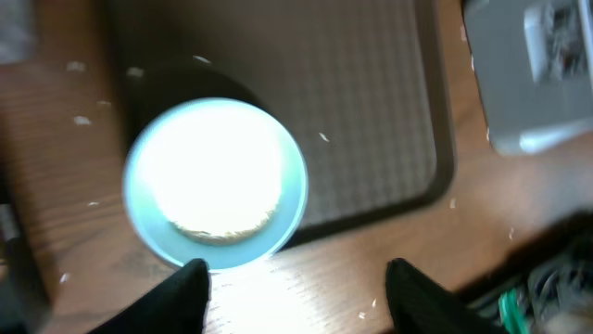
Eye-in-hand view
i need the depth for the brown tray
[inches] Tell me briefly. 11.0 inches.
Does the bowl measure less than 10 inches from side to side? Yes.
